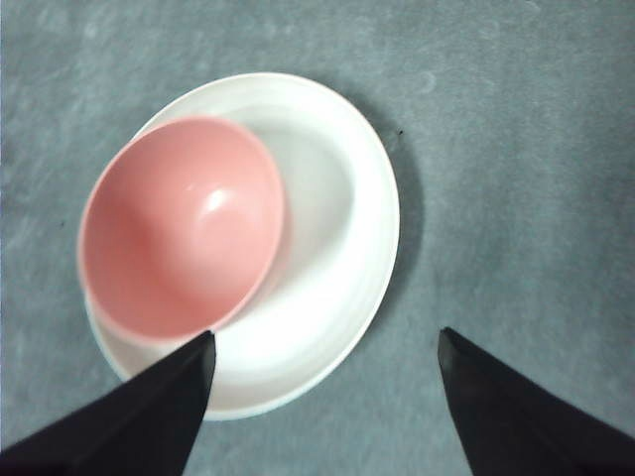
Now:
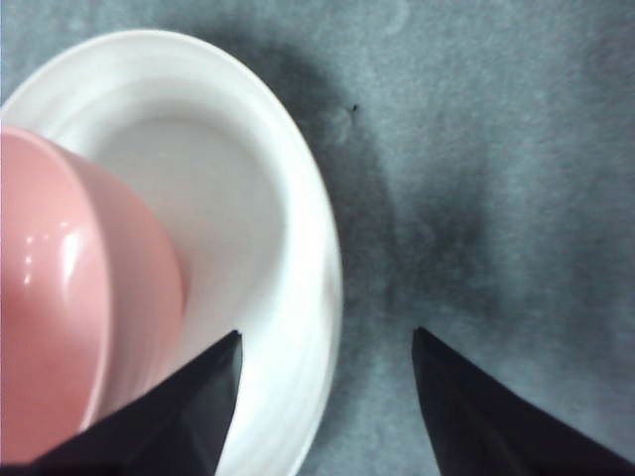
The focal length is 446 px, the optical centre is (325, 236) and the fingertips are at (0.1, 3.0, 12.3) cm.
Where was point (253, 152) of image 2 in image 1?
[333, 153]
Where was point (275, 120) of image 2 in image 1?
[356, 130]
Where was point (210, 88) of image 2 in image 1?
[308, 113]
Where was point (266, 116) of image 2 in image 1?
[348, 129]
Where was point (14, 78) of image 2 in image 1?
[145, 95]
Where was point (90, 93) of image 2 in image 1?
[222, 108]
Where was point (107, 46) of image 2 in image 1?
[245, 80]
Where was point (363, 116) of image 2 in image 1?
[405, 137]
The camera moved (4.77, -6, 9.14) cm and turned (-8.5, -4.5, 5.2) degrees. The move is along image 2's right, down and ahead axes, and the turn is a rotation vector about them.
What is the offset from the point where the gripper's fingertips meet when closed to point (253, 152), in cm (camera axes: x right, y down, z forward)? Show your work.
Same point in image 1: (333, 153)
Lens distortion: small
With the camera's turn undone = (333, 153) rotated by (8.5, 4.5, -5.2) degrees = (358, 80)
Shift in x = 358 - 253 = 105 px
Pixels from centre = 358 - 325 = 33 px
Depth = (focal length · move right - pixels from centre · move ahead) / shift = (446 · 4.77 - 33 · 9.14) / 105 = (2127.42 - 301.62) / 105 = 1825.8 / 105 = 17.4 cm
Right of the camera = (x - centre x) · depth / focal length = (253 - 325) · 17.4 / 446 = -2.8 cm
Down from the camera = (y - centre y) · depth / focal length = (152 - 236) · 17.4 / 446 = -3.3 cm
From the fingertips = (right, down, depth) - fingertips = (-2.8, -3.3, 17.4) - (0.1, 3.0, 12.3) = (-2.9, -6.3, 5.1) cm
Between the fingers? no
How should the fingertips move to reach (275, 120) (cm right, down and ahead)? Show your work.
Same point in image 1: (356, 130)
Lens distortion: small
With the camera's turn undone = (356, 130) rotated by (8.5, 4.5, -5.2) degrees = (380, 52)
Shift in x = 380 - 275 = 105 px
Pixels from centre = 380 - 325 = 55 px
Depth = (focal length · move right - pixels from centre · move ahead) / shift = (446 · 4.77 - 55 · 9.14) / 105 = (2127.42 - 502.7) / 105 = 1624.72 / 105 = 15.5 cm
Right of the camera = (x - centre x) · depth / focal length = (275 - 325) · 15.5 / 446 = -1.7 cm
Down from the camera = (y - centre y) · depth / focal length = (120 - 236) · 15.5 / 446 = -4.0 cm
From the fingertips = (right, down, depth) - fingertips = (-1.7, -4.0, 15.5) - (0.1, 3.0, 12.3) = (-1.8, -7.0, 3.2) cm
Between the fingers? no
